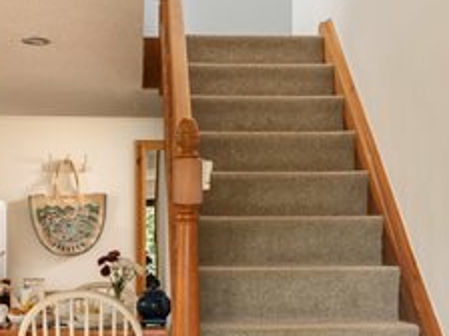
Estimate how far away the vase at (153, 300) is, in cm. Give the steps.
Opposite edges: (152, 274), (152, 326)
Actual size ~ 23.8 cm
Size in the image = 326 - 274 = 52 px
Focal length ~ 860 px
Distance from the camera = focal length * actual size / size in the image = 860 * 23.8 / 52 = 393.6 cm
